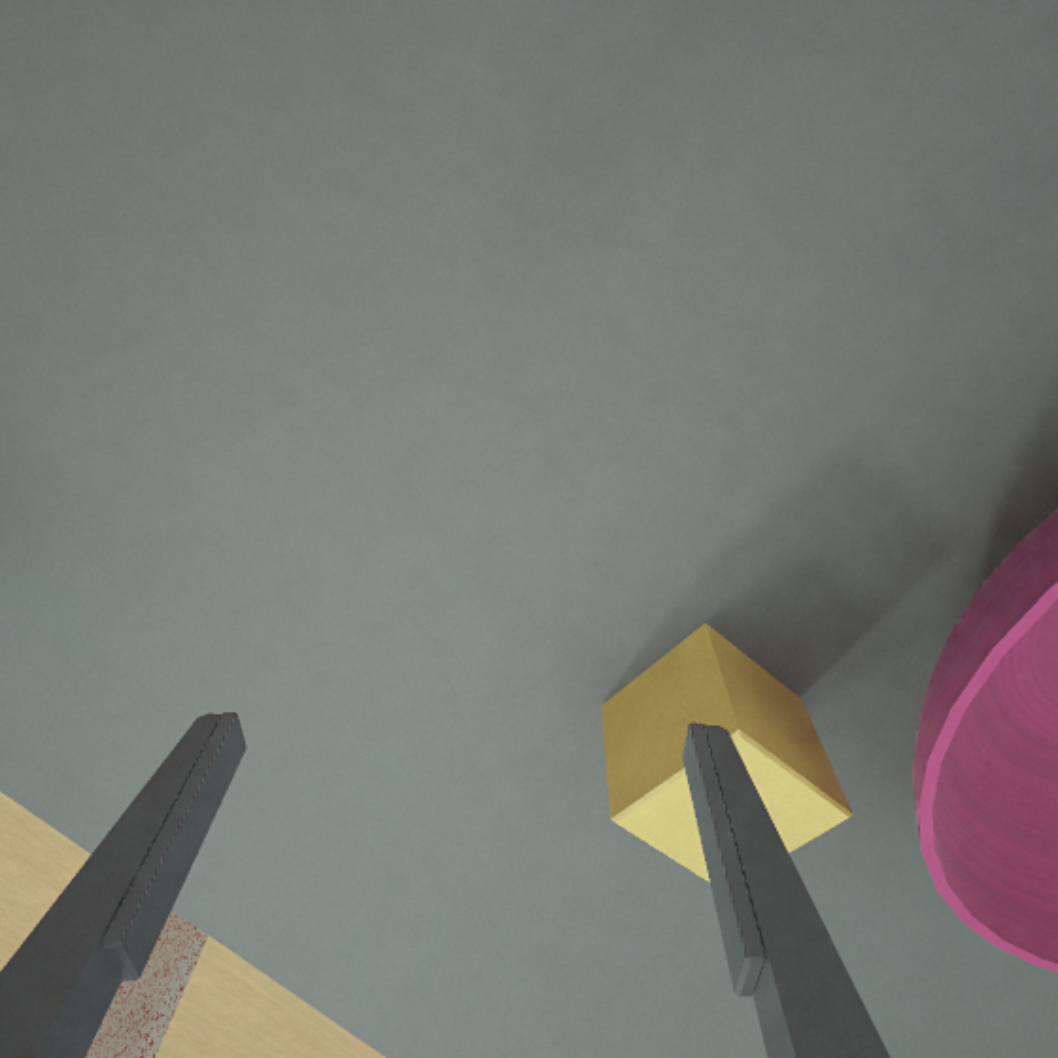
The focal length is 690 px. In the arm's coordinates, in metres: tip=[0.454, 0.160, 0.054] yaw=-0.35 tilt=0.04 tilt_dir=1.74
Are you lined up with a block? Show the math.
Block: at (756, 726)
Going straight down, the gripper lands at: (500, 498)
Gap right in the image ~ 0.066 m
Gap up in the image ~ -0.044 m
Image right, in the arm's axes = (cos(yaw), sin(yaw)) = (cos(-0.35), sin(-0.35)) = (0.939, -0.343)
Image up, in the arm's axes = (-sin(yaw), cos(yaw)) = (0.343, 0.939)
Move = gap right * image right + gap up * image up = 0.066 * (0.939, -0.343) + (-0.044) * (0.343, 0.939) = (0.047, -0.064) m
New position = tip + move = (0.454, 0.160) + (0.047, -0.064) = (0.501, 0.096) m
Distance to move = sqrt(0.047**2 + (-0.064)**2) = 0.079 m
Lined up (within 0.02 m)? 0.079 >= 0.02, so no
